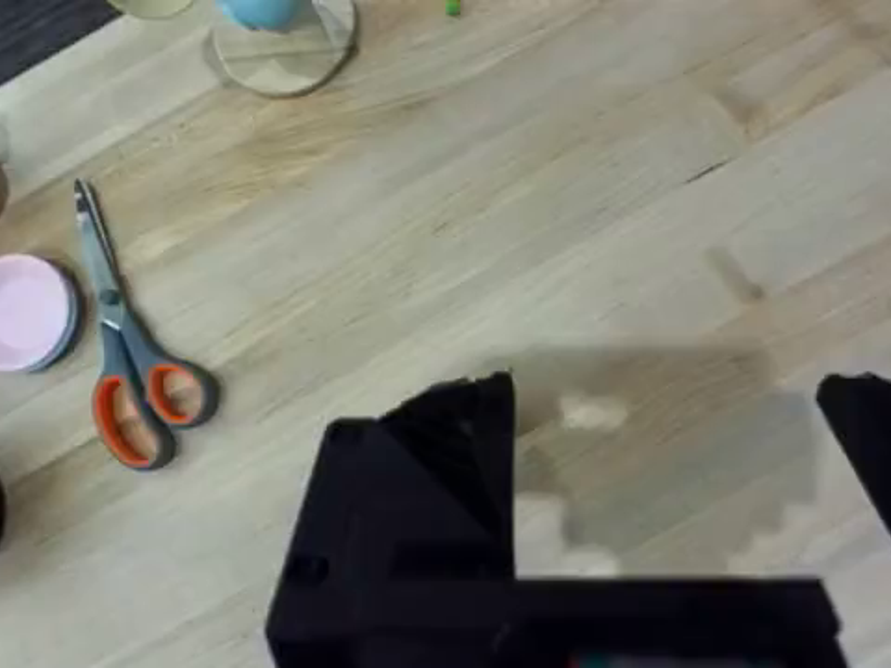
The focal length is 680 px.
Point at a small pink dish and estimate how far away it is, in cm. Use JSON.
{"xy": [19, 310], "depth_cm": 46.2}
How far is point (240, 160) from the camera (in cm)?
47.2
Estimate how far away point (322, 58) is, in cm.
46.6
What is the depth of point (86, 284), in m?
0.471
